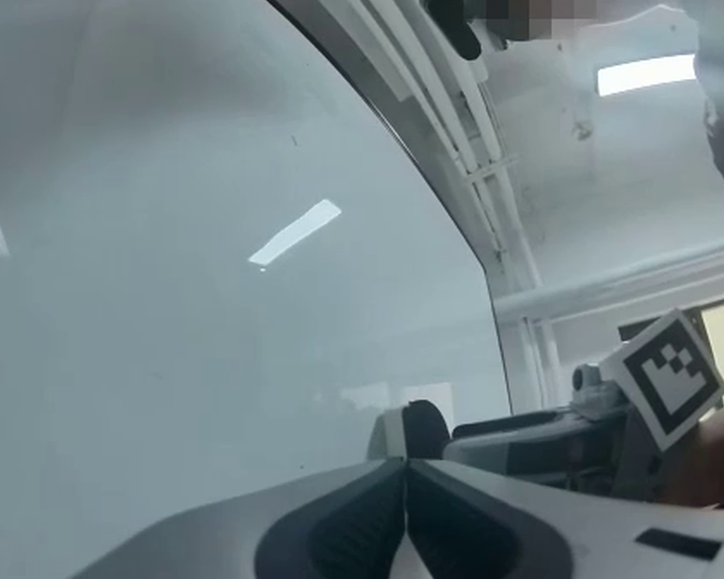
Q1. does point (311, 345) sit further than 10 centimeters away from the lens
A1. Yes.

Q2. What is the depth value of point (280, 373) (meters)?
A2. About 0.149 meters.

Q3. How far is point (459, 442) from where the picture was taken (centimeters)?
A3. About 14.6 centimeters.

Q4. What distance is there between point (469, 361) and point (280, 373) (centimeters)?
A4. About 40.0 centimeters.

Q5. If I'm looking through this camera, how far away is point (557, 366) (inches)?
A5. About 67.2 inches.

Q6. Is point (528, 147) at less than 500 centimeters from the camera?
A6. Yes.

